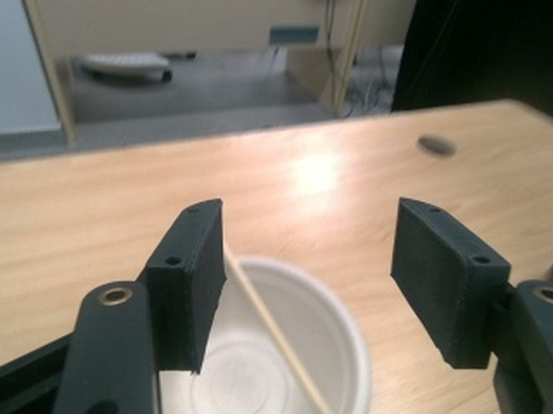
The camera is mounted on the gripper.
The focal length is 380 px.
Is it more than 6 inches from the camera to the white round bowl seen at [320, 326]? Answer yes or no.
Yes.
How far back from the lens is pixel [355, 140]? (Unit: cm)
47.4 centimeters.
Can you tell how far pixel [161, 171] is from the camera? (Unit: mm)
382 millimeters.
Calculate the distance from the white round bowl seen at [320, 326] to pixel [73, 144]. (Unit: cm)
146.4 centimeters.
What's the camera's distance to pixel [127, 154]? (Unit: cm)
39.7 centimeters.
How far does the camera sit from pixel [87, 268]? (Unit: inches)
11.1 inches.
